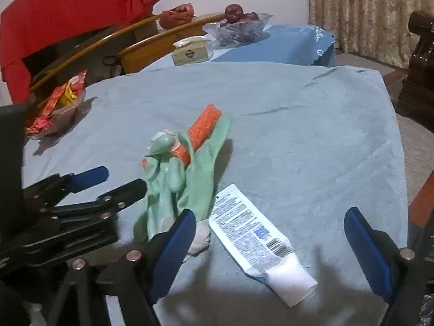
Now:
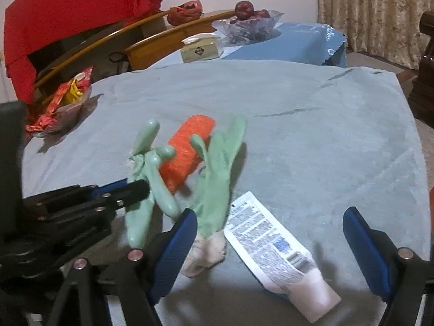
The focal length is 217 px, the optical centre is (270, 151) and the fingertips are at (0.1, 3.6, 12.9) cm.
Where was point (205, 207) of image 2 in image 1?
[190, 197]
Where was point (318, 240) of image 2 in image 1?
[297, 228]
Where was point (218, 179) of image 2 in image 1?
[203, 172]
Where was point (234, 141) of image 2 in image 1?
[219, 136]
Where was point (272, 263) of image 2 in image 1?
[252, 249]
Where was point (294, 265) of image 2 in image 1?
[272, 251]
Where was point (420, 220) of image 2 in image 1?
[397, 208]
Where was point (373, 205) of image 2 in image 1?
[352, 195]
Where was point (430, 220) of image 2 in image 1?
[407, 208]
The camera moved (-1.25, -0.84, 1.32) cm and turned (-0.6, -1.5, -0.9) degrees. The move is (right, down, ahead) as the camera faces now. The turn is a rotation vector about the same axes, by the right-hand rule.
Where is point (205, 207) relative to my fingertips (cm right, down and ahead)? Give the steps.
In image 1: (190, 197)
Lens distortion: small
Corrected for the turn = (190, 197) rotated by (0.6, 1.5, 0.9) degrees = (196, 193)
Shift in y = 193 - 207 = -14 px
Pixels from centre = 193 - 151 = 42 px
Depth = (focal length × move down - pixels from centre × move ahead) / shift = (217 × (-0.84) - 42 × 1.32) / (-14) = (-182.28 - 55.44) / (-14) = -237.72 / (-14) = 17.0 cm
Right of the camera ≈ -5.3 cm
Down from the camera ≈ 4.6 cm
Offset = (right, down, depth) - fingertips = (-5.3, 4.6, 17.0) - (0.1, 3.6, 12.9) = (-5.4, 1.0, 4.1) cm
Would the fingertips close on that exact spot? no
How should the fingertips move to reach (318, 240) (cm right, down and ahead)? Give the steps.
In image 1: (297, 228)
Lens distortion: too large to triangulate
Estimated depth ≈ 16.7 cm
Right of the camera ≈ 4.0 cm
Down from the camera ≈ 7.4 cm
Offset = (right, down, depth) - fingertips = (4.0, 7.4, 16.7) - (0.1, 3.6, 12.9) = (3.9, 3.8, 3.8) cm
Would the fingertips close on that exact spot? no
